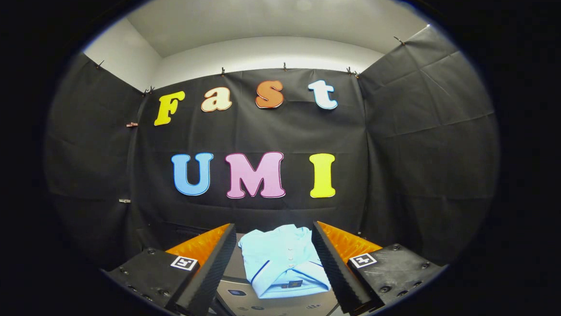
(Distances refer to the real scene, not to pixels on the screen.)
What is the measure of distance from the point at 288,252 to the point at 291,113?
87.4cm

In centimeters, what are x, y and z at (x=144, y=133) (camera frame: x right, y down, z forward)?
(-113.5, -24.2, 94.0)

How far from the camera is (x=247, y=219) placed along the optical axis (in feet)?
2.786

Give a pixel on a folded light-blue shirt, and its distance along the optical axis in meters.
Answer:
(282, 263), 0.313 meters

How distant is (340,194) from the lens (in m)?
0.883

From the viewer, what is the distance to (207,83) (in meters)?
1.050

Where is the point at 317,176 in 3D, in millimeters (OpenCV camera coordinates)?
(216, 121, 900)

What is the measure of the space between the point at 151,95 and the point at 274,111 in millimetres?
1270

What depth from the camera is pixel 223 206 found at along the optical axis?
0.864m

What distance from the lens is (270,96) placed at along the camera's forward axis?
1004 mm

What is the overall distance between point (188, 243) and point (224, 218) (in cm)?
86.6

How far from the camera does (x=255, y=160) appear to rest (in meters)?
0.929

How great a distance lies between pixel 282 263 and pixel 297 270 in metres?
0.053

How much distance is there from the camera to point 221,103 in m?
1.008

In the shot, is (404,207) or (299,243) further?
(404,207)

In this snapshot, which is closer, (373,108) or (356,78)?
(373,108)

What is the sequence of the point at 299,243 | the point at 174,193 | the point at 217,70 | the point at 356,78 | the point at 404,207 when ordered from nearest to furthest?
the point at 299,243
the point at 404,207
the point at 174,193
the point at 356,78
the point at 217,70

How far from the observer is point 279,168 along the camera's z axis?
2.992 ft
